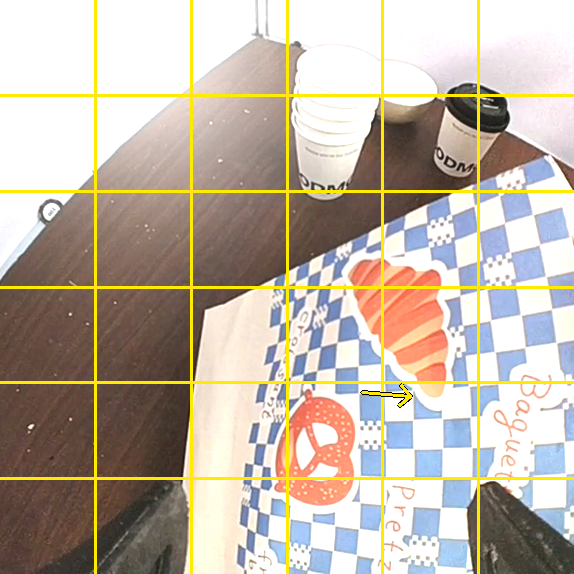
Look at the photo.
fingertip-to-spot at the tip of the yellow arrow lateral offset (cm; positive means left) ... -4.0
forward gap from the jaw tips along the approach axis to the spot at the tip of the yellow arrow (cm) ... 9.1
